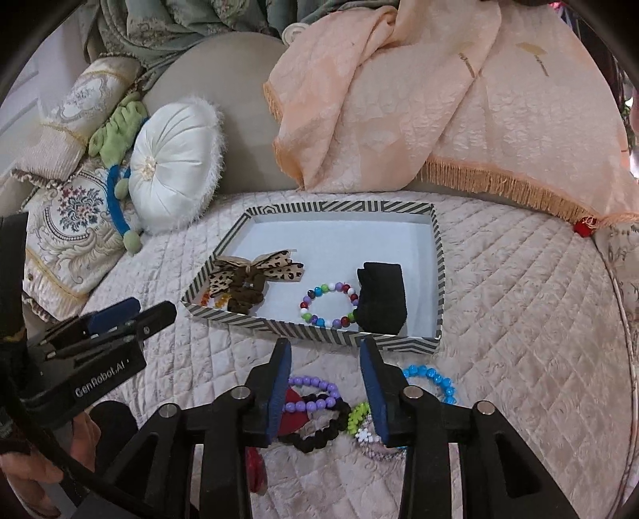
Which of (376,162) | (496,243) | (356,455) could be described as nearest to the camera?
(356,455)

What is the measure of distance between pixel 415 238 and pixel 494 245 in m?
0.126

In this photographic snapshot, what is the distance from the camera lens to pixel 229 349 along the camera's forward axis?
0.280 meters

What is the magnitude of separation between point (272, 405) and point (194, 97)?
742 mm

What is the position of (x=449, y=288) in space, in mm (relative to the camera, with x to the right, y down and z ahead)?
(155, 7, 270)

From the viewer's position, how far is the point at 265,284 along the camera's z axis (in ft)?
1.108

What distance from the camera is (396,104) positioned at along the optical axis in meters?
0.324

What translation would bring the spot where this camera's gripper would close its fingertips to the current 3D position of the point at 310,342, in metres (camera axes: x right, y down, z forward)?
(-0.013, 0.028, 0.135)

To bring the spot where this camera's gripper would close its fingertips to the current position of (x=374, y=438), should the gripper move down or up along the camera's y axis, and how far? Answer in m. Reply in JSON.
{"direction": "down", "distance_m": 0.092}

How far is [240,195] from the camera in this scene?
0.623 m

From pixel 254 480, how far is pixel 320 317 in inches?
7.18

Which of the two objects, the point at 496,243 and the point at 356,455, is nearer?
the point at 356,455

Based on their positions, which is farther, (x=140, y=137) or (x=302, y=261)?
(x=140, y=137)

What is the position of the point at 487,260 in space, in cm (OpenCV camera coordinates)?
(22.7, -3.2, 28.2)

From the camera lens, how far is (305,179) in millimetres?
498

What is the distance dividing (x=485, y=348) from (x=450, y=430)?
0.199 m

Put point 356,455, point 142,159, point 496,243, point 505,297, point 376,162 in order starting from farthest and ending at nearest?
point 142,159
point 376,162
point 496,243
point 505,297
point 356,455

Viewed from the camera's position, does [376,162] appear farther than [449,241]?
Yes

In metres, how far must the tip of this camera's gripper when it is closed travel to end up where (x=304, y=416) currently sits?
0.101

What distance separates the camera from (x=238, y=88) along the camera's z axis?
1.408 feet

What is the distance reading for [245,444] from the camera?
0.064 m

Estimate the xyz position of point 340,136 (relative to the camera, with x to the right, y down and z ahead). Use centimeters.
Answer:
(3.6, -28.3, 41.5)

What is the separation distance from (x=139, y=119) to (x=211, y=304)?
79.9 cm

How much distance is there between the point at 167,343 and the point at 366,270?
0.974 ft

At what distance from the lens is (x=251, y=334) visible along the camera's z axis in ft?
0.943

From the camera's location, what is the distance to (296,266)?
0.332 meters

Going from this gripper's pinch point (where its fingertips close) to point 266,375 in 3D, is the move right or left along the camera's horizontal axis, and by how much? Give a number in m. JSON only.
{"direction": "left", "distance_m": 0.022}
